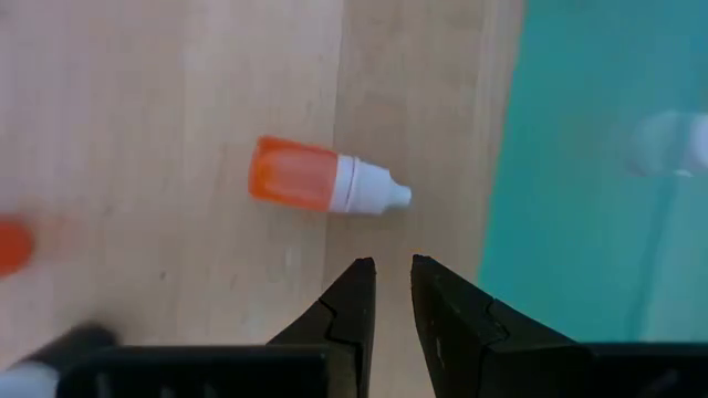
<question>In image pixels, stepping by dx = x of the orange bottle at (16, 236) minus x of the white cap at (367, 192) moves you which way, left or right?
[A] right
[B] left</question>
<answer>B</answer>
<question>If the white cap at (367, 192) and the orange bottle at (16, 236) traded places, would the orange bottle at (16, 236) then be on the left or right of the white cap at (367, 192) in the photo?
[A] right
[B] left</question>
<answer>A</answer>
